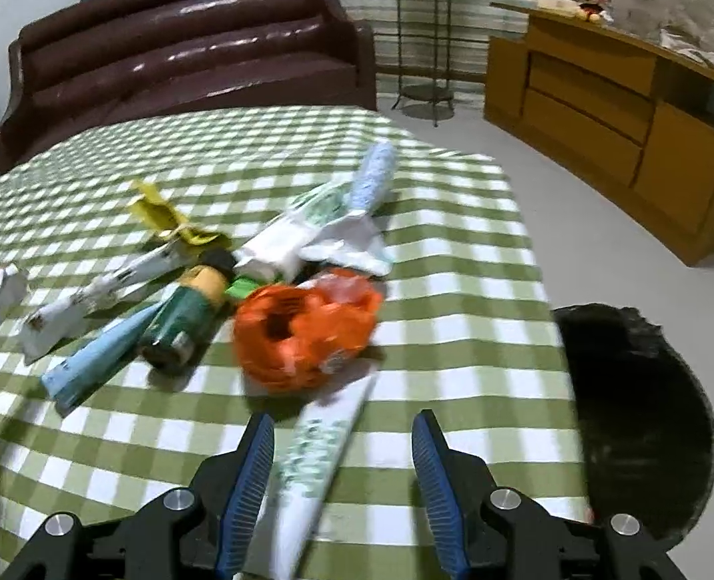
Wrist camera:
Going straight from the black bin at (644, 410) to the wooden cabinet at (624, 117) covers 135.9 cm.
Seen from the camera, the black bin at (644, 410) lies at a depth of 30.1 cm.
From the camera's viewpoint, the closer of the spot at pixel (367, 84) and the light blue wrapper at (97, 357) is the light blue wrapper at (97, 357).
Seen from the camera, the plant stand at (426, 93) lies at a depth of 202.3 cm.
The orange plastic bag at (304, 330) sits 14.2 cm from the camera.
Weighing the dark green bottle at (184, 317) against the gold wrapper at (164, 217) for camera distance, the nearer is the dark green bottle.
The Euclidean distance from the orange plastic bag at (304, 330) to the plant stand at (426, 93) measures 220.1 cm.
